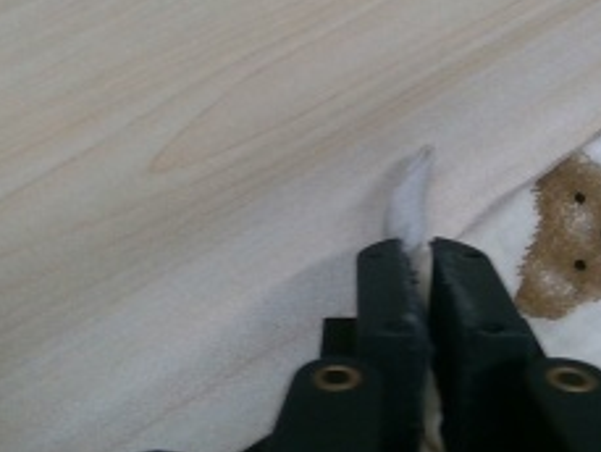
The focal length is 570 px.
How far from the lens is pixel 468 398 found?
0.241 feet

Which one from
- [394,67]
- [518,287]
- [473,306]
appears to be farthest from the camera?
[394,67]

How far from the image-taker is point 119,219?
12.9cm

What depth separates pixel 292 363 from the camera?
11.2 cm

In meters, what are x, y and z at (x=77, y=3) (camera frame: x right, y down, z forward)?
(-0.056, -0.057, 0.156)

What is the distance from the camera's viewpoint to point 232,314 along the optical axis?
0.384 feet

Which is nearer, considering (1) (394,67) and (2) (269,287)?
(2) (269,287)

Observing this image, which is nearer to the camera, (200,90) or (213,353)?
(213,353)

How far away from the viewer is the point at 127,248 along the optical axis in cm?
12.6

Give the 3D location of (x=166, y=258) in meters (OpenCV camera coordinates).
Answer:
(-0.028, 0.007, 0.124)

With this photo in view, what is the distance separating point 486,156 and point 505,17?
1.67 inches

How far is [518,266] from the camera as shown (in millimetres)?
115

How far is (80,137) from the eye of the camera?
5.45 inches

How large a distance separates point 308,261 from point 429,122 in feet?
0.145

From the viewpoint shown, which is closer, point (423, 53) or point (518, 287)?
point (518, 287)

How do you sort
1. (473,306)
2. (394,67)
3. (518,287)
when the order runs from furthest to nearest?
(394,67), (518,287), (473,306)

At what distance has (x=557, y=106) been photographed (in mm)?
130

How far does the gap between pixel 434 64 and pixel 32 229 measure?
0.325 feet

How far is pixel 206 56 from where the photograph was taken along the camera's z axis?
0.477 feet

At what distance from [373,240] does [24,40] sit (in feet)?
0.336

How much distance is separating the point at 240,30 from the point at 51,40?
0.154ft

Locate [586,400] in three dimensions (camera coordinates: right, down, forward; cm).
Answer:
(3.4, 2.1, 6.3)
